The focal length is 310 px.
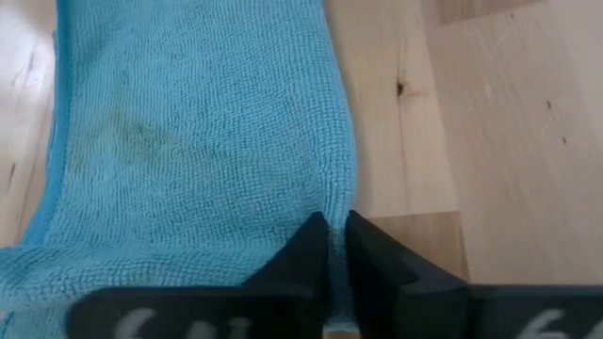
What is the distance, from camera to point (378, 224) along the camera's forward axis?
0.341 ft

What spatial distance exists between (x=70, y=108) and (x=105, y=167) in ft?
0.15

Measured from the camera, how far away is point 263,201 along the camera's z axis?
0.381ft

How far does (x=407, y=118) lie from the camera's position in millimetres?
109

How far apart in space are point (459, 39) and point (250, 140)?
87 millimetres

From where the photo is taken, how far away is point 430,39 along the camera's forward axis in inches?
4.43

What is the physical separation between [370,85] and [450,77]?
0.092 ft

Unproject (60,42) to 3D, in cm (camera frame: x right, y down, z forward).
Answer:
(-13.1, -7.0, 16.3)

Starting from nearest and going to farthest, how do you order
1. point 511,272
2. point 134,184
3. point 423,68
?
1. point 511,272
2. point 423,68
3. point 134,184

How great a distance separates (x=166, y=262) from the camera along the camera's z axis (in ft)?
0.37

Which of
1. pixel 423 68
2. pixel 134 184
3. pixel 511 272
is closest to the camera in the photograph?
pixel 511 272

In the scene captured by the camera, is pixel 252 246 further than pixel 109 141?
No

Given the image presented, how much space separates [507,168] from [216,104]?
113 mm

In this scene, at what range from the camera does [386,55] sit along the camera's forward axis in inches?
4.58

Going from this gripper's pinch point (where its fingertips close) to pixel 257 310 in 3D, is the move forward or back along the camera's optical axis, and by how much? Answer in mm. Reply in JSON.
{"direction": "back", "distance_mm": 74}

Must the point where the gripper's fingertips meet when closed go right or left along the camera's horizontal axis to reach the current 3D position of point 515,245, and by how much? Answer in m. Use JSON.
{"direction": "right", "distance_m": 0.054}

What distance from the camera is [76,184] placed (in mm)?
144

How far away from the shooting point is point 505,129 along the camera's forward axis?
0.10m

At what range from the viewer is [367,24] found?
0.398 feet

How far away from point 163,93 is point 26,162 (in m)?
0.09

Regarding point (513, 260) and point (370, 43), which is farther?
point (370, 43)

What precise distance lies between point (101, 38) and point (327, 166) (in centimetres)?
14.6

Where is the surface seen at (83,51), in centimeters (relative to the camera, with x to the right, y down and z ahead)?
(-11.9, -6.6, 16.3)

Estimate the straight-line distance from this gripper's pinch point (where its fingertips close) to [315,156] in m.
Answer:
0.03

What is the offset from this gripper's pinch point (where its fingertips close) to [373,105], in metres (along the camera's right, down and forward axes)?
(0.016, -0.044, 0.004)

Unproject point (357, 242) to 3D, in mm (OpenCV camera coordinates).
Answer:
(15, 19, 84)

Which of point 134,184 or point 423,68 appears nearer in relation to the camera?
point 423,68
